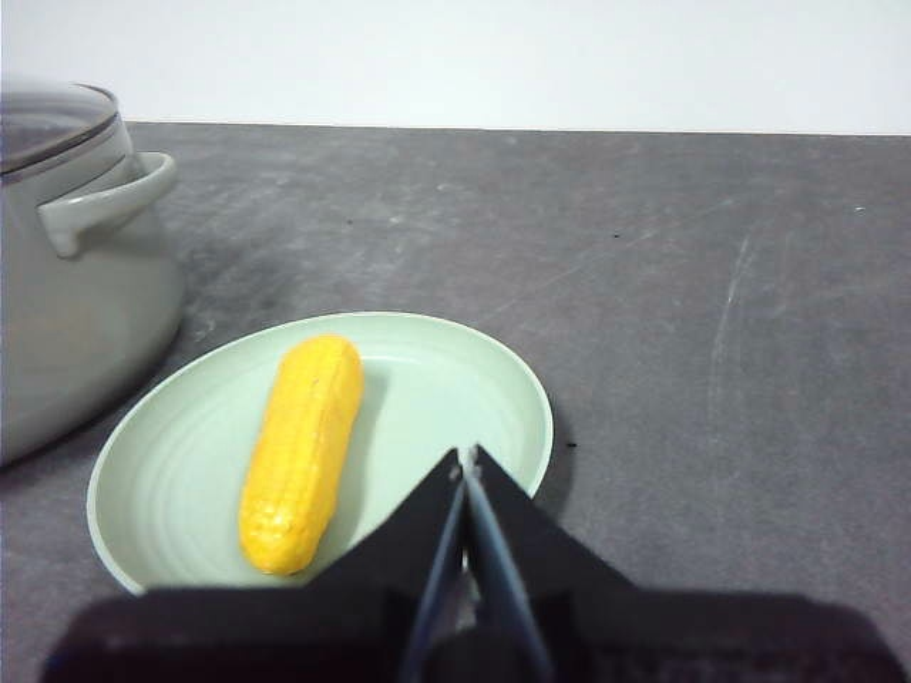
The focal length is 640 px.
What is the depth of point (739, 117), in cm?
70.1
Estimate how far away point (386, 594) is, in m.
0.06
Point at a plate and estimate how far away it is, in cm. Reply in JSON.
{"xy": [444, 387], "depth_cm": 34.1}
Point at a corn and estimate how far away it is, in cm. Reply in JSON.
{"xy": [315, 399], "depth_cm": 28.6}
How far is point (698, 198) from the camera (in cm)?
55.5
